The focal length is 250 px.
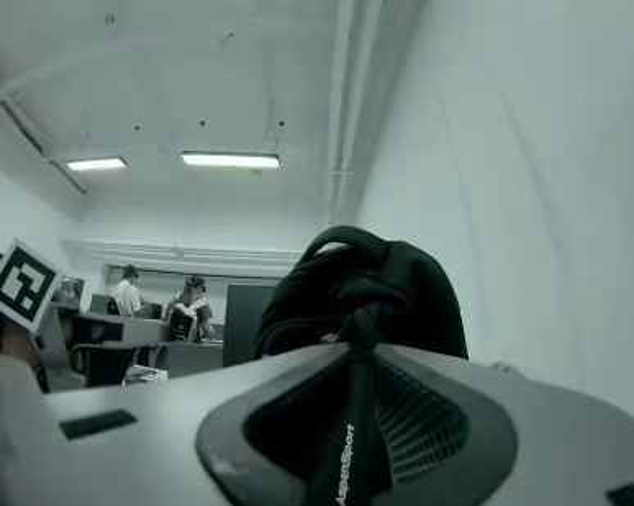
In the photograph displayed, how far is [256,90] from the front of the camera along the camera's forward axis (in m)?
2.292

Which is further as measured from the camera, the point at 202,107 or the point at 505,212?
the point at 202,107

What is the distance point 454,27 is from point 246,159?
2.325 meters

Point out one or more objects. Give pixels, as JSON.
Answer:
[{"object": "black printed strap", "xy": [341, 456]}]

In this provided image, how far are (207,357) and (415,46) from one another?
1.895 m

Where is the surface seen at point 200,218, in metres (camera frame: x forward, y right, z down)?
(3.660, -1.764, -0.492)

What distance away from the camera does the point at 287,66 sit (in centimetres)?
198.9

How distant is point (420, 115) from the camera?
1.133 meters

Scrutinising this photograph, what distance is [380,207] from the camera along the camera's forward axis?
2061 millimetres

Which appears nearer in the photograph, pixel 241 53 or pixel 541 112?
pixel 541 112

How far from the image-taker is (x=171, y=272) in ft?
12.378

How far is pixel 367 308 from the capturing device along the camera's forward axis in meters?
0.312

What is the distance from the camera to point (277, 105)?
2.469m

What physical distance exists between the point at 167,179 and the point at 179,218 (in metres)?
0.685

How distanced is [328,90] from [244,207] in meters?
2.114

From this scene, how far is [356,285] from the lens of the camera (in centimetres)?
33.6

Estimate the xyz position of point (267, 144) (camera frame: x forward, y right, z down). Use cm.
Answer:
(310.0, -68.0, -139.9)

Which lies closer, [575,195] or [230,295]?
[575,195]
